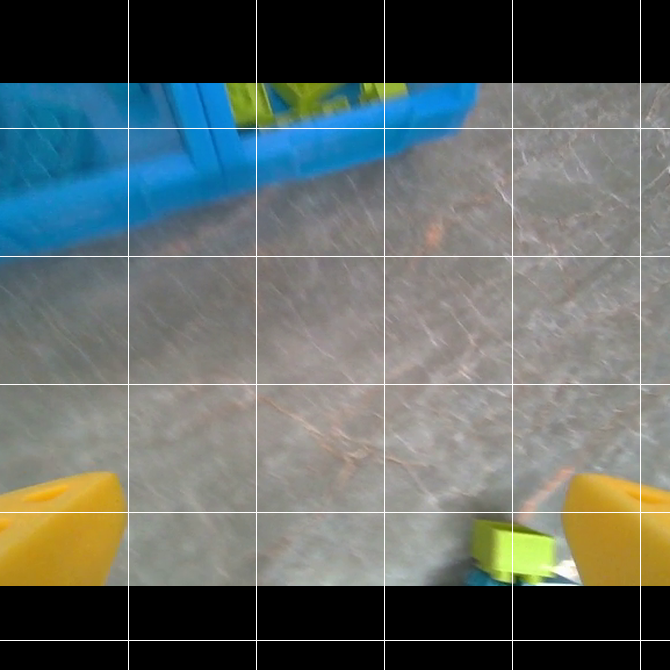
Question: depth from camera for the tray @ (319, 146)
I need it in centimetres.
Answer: Roughly 24.4 cm.

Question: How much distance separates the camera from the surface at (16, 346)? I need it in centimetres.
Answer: It's 25.4 cm away.

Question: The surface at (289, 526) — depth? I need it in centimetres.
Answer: Depth: 25.0 cm.

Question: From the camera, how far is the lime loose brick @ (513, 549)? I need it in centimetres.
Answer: Its depth is about 23.1 cm.

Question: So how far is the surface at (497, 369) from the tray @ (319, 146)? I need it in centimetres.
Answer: Straight line: 17.0 cm.

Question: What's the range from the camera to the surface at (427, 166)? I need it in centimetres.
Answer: 31.1 cm from the camera.

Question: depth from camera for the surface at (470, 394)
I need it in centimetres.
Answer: It's roughly 27.8 cm from the lens.

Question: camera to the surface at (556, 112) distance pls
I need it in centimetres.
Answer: Somewhere near 33.6 cm.

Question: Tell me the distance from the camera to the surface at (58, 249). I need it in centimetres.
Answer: Estimated at 26.8 cm.

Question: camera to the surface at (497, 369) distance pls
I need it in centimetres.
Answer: The surface at (497, 369) sits about 28.4 cm away.

